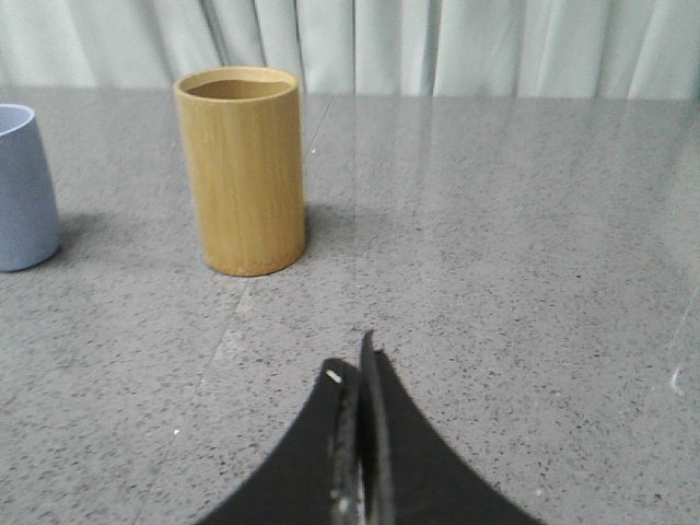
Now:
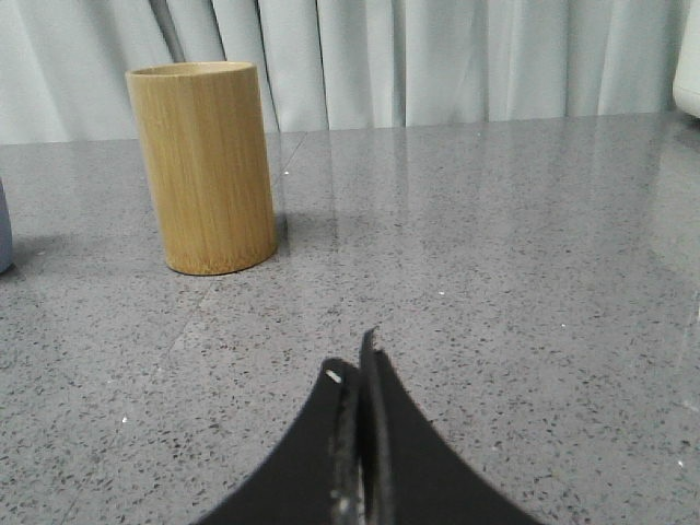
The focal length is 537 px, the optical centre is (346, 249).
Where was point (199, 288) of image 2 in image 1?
[235, 290]
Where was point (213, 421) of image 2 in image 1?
[253, 440]
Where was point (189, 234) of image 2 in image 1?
[227, 241]
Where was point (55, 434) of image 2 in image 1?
[117, 442]
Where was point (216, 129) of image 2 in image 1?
[256, 150]
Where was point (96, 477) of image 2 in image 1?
[156, 489]
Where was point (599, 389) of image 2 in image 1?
[589, 438]
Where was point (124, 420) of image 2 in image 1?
[175, 432]
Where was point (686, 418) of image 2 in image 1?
[659, 475]
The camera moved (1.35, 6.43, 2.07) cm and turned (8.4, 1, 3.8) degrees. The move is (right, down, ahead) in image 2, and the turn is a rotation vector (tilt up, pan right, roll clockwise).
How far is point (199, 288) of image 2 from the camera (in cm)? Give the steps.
Match in image 1: (235, 290)
Lens distortion: small
With the camera's turn undone = (235, 290) rotated by (-8.4, -1, -3.8) degrees = (228, 379)
Disparity in y = 379 - 288 = 91 px
Pixels from centre = 379 - 249 = 130 px
Depth = (focal length * move down - pixels from centre * move ahead) / disparity = (537 * 6.43 - 130 * 2.07) / 91 = (3452.91 - 269.1) / 91 = 3183.81 / 91 = 35.0 cm
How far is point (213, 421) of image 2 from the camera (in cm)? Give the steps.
Match in image 1: (253, 440)
Lens distortion: small
With the camera's turn undone = (253, 440) rotated by (-8.4, -1, -3.8) degrees = (253, 542)
Disparity in y = 542 - 421 = 121 px
Pixels from centre = 542 - 249 = 293 px
Depth = (focal length * move down - pixels from centre * move ahead) / disparity = (537 * 6.43 - 293 * 2.07) / 121 = (3452.91 - 606.51) / 121 = 2846.4 / 121 = 23.5 cm
